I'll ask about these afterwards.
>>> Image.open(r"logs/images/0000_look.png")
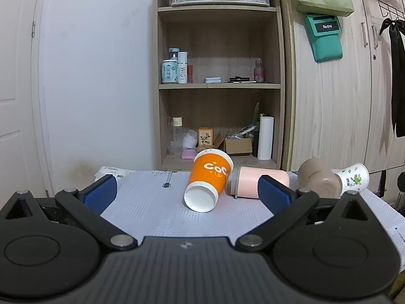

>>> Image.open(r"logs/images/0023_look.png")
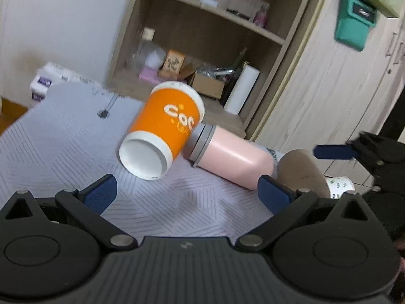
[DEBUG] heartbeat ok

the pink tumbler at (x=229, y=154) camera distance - 0.286 m.
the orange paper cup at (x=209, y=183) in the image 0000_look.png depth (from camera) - 0.378 m.
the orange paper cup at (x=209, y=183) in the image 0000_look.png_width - 0.072 m.
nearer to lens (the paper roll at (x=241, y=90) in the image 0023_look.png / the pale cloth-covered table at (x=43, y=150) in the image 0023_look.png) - The pale cloth-covered table.
